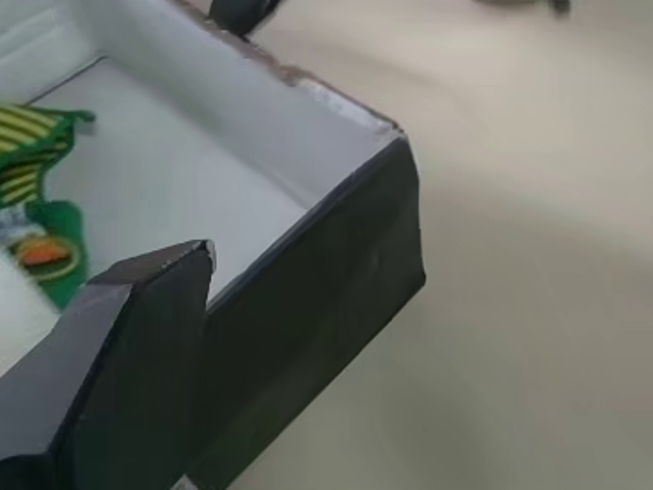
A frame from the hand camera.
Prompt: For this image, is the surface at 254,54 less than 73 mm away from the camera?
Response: No

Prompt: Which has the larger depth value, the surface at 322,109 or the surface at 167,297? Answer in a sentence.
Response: The surface at 322,109 is further.

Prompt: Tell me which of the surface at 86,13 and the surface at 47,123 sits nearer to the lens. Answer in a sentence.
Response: The surface at 47,123 is closer.

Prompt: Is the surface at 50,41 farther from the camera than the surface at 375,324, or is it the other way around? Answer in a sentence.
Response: The surface at 50,41 is further.

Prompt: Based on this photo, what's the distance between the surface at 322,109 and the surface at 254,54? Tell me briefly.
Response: About 29 mm apart.

